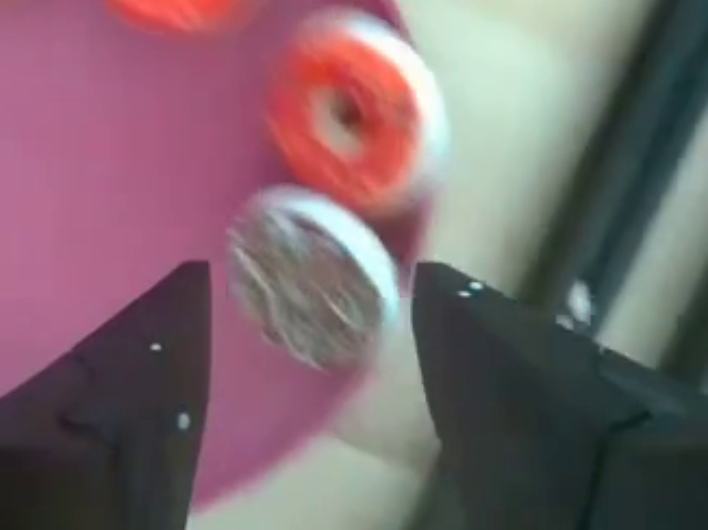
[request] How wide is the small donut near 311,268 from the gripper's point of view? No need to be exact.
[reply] I'd put it at 0.05 meters.
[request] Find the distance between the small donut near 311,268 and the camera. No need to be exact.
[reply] I'd estimate 0.18 meters.
